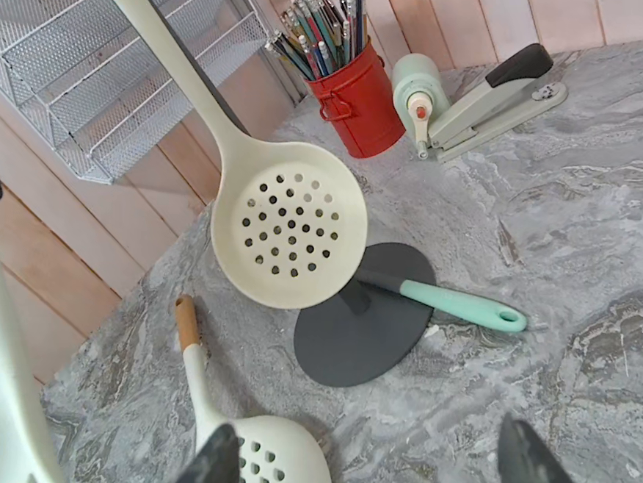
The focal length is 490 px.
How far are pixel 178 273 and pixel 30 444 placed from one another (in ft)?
1.625

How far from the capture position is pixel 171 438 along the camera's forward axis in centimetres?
49.1

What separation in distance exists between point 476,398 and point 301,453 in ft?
0.408

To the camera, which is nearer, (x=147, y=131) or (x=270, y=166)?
(x=270, y=166)

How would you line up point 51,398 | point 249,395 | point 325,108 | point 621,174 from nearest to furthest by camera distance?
point 621,174
point 249,395
point 325,108
point 51,398

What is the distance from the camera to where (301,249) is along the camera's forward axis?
1.132 feet

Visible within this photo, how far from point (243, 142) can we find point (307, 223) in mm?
67

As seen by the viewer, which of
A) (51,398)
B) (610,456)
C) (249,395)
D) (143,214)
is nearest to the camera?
(610,456)

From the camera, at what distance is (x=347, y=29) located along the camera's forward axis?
524 millimetres

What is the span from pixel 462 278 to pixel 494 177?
0.118 metres

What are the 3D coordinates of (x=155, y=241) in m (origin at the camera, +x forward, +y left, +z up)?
(0.839, 0.263, 0.007)

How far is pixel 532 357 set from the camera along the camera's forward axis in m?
0.334

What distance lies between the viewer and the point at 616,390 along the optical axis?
29.0cm

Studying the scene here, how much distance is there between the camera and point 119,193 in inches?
31.29

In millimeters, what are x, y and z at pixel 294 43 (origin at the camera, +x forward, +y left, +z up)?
(560, 30, 218)

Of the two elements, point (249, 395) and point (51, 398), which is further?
point (51, 398)

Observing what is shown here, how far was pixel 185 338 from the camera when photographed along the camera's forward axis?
0.532m

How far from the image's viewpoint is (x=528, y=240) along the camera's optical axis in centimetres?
39.8

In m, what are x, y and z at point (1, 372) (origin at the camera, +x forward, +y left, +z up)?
(0.211, 0.120, -0.044)

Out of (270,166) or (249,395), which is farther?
(249,395)

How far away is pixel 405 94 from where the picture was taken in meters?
0.520

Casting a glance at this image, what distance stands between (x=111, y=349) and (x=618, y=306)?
22.53 inches

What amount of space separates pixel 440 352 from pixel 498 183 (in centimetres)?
17.6
